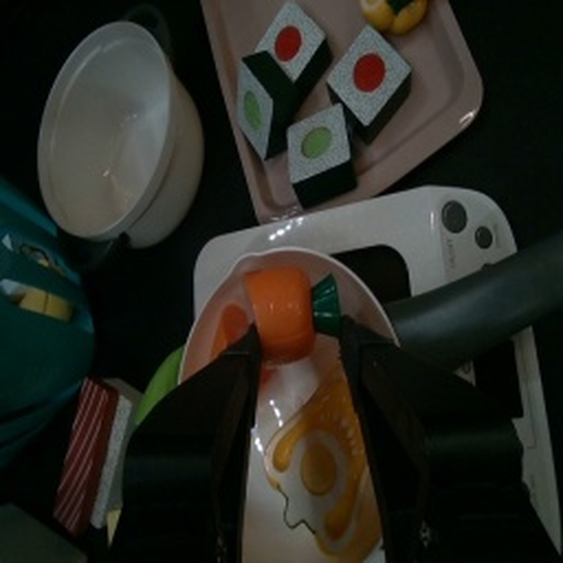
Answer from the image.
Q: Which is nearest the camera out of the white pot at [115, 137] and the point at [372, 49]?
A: the point at [372, 49]
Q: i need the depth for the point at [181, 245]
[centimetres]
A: about 28.8 centimetres
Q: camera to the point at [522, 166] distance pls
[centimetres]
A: about 21.3 centimetres
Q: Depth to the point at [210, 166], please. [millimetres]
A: about 289 millimetres
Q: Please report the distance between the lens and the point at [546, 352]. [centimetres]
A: about 19.4 centimetres
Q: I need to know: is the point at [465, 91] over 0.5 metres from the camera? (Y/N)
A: N
